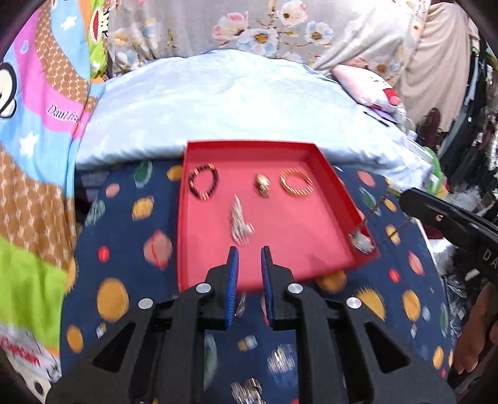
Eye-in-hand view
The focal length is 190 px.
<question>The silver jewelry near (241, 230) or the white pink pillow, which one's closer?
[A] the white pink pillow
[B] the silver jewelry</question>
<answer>B</answer>
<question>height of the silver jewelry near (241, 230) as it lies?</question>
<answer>0.7 inches.</answer>
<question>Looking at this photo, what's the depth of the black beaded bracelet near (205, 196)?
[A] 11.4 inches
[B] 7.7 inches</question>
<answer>A</answer>
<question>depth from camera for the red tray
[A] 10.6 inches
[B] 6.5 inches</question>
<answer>A</answer>
